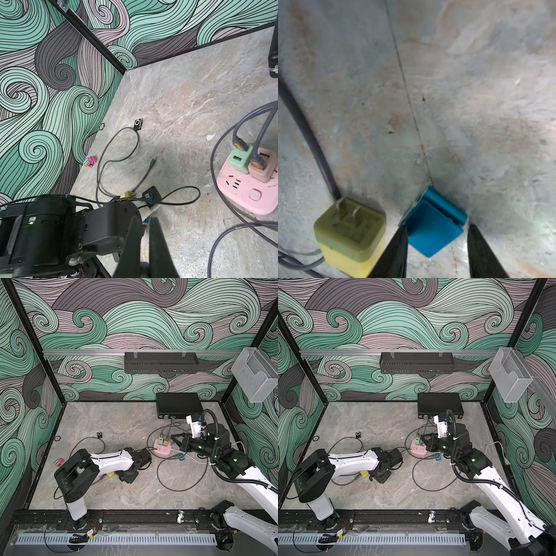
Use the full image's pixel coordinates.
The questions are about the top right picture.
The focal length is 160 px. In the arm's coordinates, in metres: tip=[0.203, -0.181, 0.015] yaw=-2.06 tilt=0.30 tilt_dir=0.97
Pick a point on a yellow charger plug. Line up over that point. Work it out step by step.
Yellow charger plug: at (349, 233)
Going straight down, the gripper lands at: (437, 230)
Error right in the image ≈ -0.054 m
Error up in the image ≈ -0.006 m
Image right, in the arm's axes = (cos(yaw), sin(yaw)) = (cos(-2.06), sin(-2.06)) = (-0.470, -0.883)
Image up, in the arm's axes = (-sin(yaw), cos(yaw)) = (0.883, -0.470)
Move = error right × image right + error up × image up = -0.054 × (-0.470, -0.883) + (-0.006) × (0.883, -0.470) = (0.020, 0.051) m
Goal = tip + move = (0.203, -0.181) + (0.020, 0.051) = (0.223, -0.130) m
Length of the move = √(0.020² + 0.051²) = 0.055 m
Lined up already (within 0.02 m)? 0.055 ≥ 0.02, so no
